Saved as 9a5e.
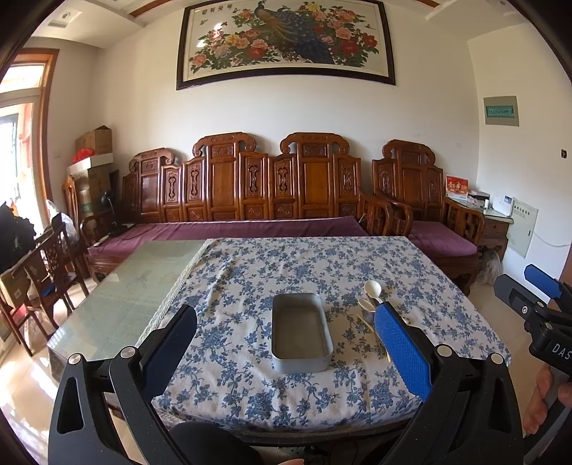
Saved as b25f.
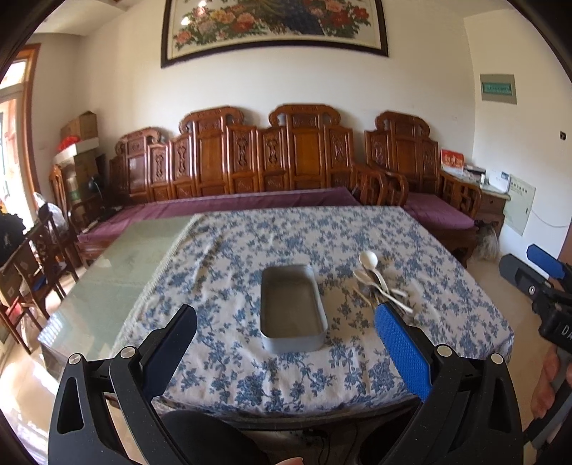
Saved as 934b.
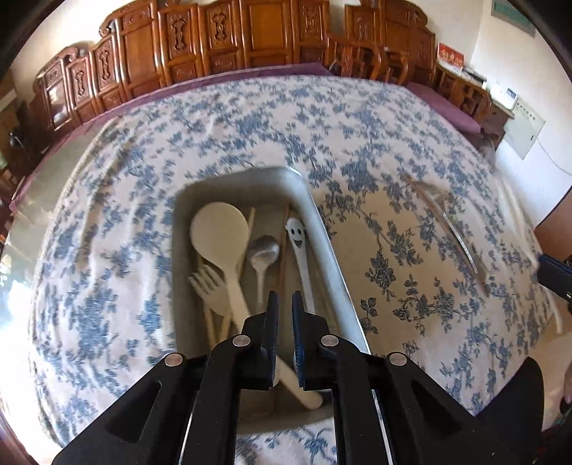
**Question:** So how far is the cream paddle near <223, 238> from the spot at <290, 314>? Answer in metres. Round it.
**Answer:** 0.1

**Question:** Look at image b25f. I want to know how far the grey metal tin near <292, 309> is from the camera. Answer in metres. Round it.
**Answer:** 0.5

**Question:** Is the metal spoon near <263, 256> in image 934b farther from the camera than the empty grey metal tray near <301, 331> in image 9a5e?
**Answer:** No.

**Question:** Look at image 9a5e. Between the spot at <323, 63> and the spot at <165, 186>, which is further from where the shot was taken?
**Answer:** spot at <165, 186>

